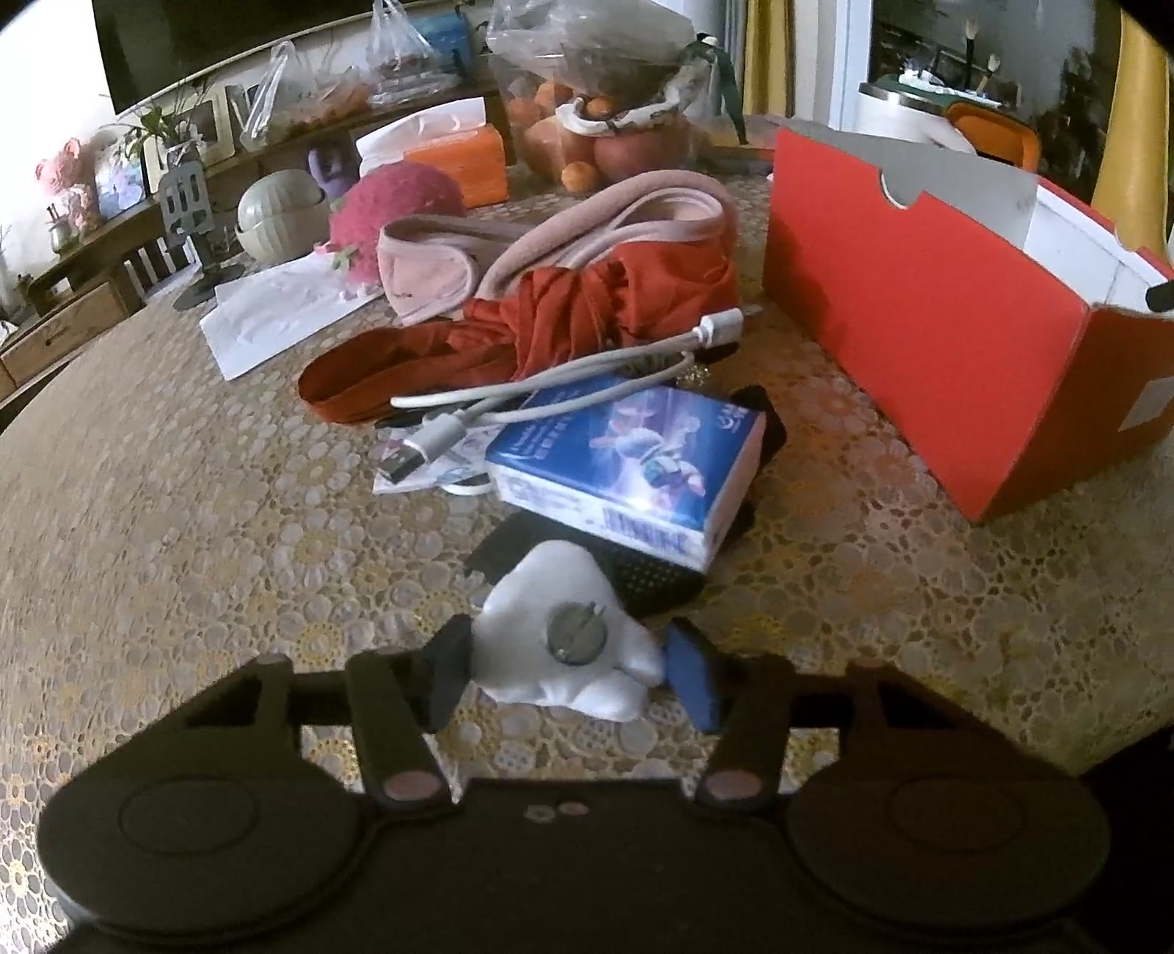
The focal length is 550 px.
**Question:** Imagine someone sliding the red cardboard box at (932, 331) over to the black pouch at (646, 577). Right or left, in the image?
**Answer:** Left.

**Question:** The folded red umbrella at (558, 316) is where the round metal disc at (573, 639) needs to go. Does it have to move closer to the camera or farther from the camera?
**Answer:** Farther.

**Question:** The red cardboard box at (932, 331) is the target. Which way does the round metal disc at (573, 639) have to move in the image to reach it, right or left?
**Answer:** Right.

**Question:** In terms of the image's left and right, which way does the red cardboard box at (932, 331) go to reach the blue tissue pack at (632, 459)?
**Answer:** Left.

**Question:** Given that the red cardboard box at (932, 331) won't move, must the folded red umbrella at (558, 316) go left or right to reach it?
**Answer:** Right.

**Question:** Is a finger opening of 0.03 m wide enough for the round metal disc at (573, 639)? Write 1 for yes and 0 for no.
**Answer:** 1

**Question:** Assuming the folded red umbrella at (558, 316) stays put, should the round metal disc at (573, 639) be carried down or up in the picture to reach it?
**Answer:** Up.

